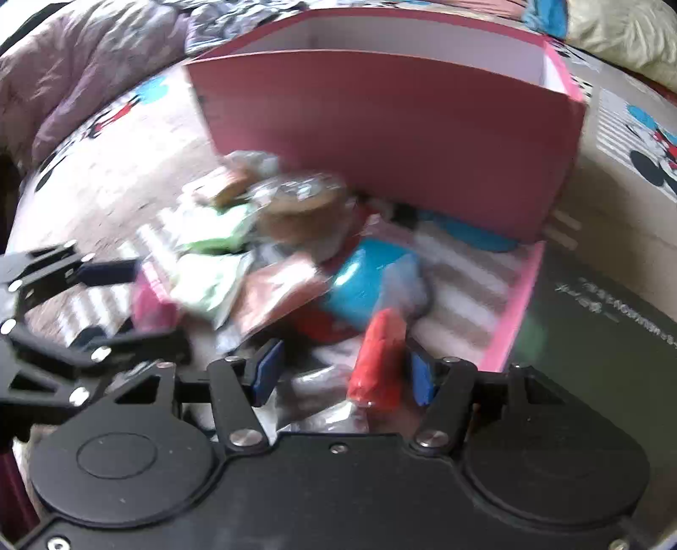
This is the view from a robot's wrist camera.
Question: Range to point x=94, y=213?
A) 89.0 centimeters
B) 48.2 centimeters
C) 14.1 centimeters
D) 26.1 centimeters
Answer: D

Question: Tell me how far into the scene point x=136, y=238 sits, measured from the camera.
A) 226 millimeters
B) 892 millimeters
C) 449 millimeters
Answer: A

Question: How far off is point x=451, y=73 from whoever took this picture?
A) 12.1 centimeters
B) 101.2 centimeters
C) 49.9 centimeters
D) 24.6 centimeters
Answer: A

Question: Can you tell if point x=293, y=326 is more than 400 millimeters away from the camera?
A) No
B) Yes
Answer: A

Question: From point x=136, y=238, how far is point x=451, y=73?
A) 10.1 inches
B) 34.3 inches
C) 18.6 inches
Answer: A

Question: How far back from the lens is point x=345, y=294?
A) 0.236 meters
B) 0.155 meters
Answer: B

